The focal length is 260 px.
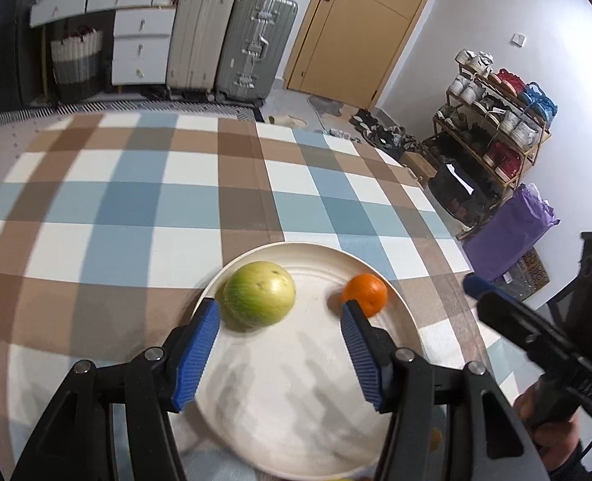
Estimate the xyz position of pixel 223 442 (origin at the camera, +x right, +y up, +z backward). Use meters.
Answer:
(-0.047, -0.138, -0.131)

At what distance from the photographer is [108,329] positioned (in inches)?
5.81

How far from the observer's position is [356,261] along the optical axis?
0.24m

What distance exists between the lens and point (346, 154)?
0.44 metres

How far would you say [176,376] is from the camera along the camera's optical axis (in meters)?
0.06

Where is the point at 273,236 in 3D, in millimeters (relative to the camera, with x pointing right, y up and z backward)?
(-23, 4, -263)

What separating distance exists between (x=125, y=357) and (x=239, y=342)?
0.09 m

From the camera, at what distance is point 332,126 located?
1633 mm

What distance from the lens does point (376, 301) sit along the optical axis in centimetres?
21.0

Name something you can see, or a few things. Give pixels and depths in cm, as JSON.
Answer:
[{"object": "white plate", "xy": [299, 418], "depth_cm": 15.7}, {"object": "green fruit", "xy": [260, 294], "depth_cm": 16.2}]

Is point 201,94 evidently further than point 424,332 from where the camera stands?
Yes

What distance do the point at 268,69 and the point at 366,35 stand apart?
42.30 inches

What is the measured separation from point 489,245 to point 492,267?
0.394 feet

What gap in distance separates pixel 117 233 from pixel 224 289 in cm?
12.3

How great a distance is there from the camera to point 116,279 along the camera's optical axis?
174mm

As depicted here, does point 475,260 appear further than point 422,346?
Yes

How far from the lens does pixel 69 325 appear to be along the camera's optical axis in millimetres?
133

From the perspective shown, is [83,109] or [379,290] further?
[83,109]
